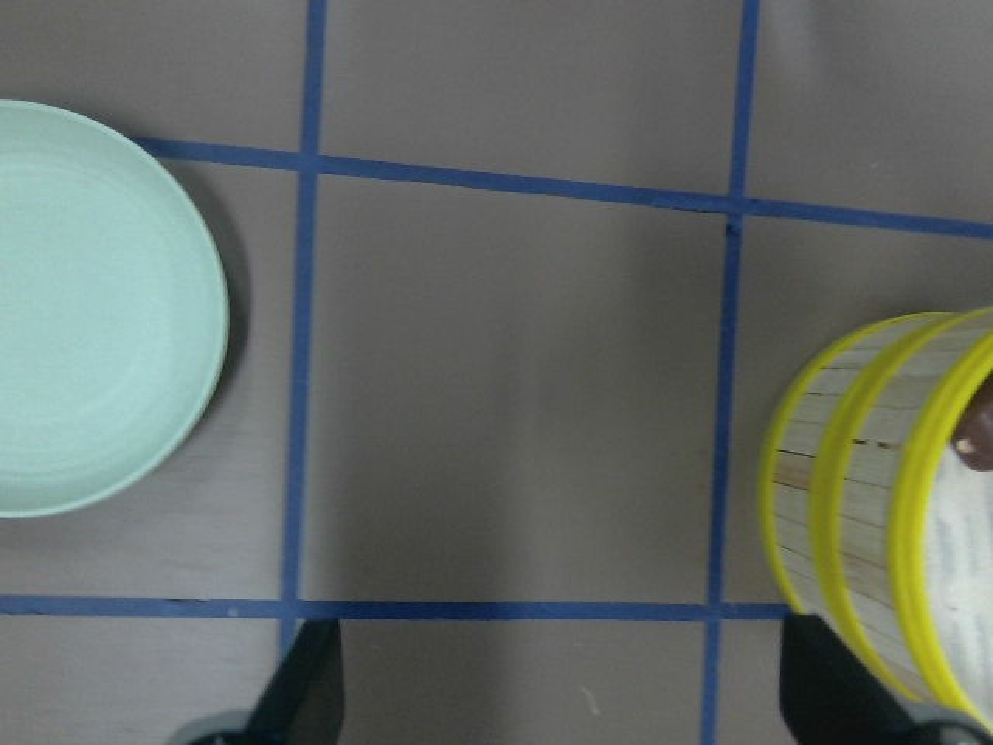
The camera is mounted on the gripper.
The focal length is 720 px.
Query: What is the distance that the fingertips are from the green plate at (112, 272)?
Result: 0.32 m.
